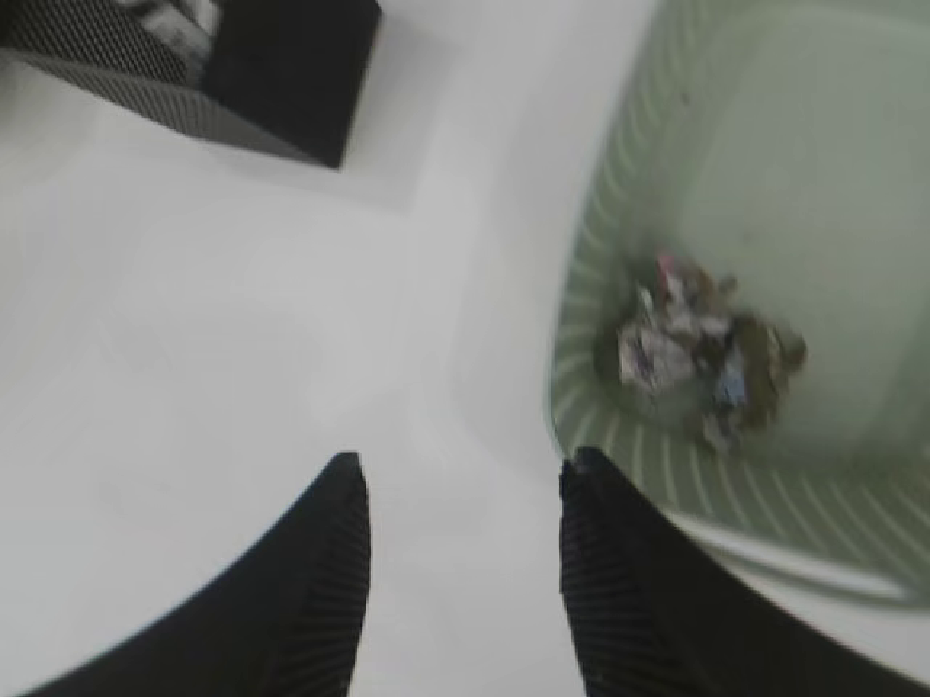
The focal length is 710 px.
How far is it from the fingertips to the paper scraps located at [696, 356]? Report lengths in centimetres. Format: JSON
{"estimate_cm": 16.6}
